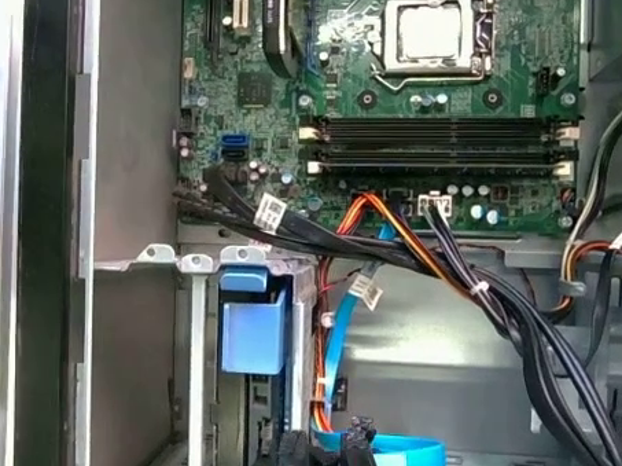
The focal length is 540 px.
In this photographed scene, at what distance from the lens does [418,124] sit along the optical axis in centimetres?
33.1

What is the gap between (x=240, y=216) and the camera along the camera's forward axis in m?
0.288

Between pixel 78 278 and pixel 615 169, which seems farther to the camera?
pixel 615 169

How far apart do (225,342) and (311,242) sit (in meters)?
0.090

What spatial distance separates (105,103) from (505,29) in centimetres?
23.8

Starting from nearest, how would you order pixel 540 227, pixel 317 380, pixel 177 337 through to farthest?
pixel 317 380
pixel 540 227
pixel 177 337

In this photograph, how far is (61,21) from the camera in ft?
0.641

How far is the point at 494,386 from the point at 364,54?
0.742 ft

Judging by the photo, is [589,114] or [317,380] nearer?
[317,380]

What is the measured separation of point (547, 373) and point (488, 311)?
4.5 centimetres

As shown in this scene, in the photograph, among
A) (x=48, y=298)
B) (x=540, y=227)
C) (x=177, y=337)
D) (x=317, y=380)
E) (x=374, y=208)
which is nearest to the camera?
(x=48, y=298)

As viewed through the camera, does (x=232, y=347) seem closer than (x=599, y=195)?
Yes

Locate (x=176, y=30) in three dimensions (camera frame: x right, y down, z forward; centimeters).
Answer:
(-8.7, -13.0, 34.9)

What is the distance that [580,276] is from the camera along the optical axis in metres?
0.311

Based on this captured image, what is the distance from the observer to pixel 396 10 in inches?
13.27

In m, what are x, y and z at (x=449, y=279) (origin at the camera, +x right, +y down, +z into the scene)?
(0.071, 0.024, 0.280)

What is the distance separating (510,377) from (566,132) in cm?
15.4

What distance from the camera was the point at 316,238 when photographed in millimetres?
277

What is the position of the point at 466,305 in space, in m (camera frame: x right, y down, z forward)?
(0.099, 0.047, 0.351)

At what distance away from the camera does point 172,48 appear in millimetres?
342

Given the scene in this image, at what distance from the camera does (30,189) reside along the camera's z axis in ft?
0.642

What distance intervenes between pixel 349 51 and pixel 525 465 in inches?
11.08

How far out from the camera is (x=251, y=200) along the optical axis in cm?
34.6
